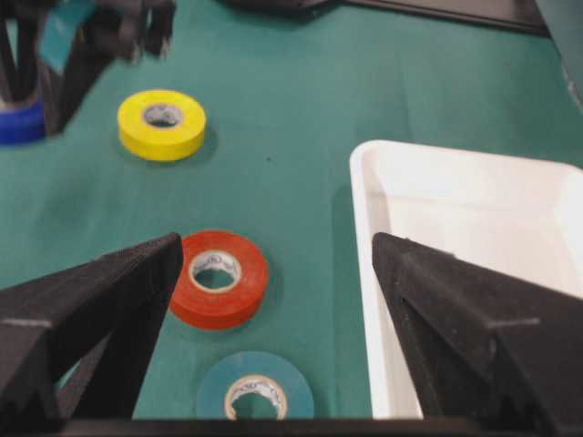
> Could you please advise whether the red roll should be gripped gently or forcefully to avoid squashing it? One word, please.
Gently
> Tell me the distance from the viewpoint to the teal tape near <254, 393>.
35.9 cm
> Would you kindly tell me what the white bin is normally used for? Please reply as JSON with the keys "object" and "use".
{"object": "white bin", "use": "holding or storing items"}
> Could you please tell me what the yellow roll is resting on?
On the green surface
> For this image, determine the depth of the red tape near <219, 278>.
41.1 cm
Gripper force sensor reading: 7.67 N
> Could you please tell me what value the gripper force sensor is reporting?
The gripper force sensor is reporting 7.67 N.
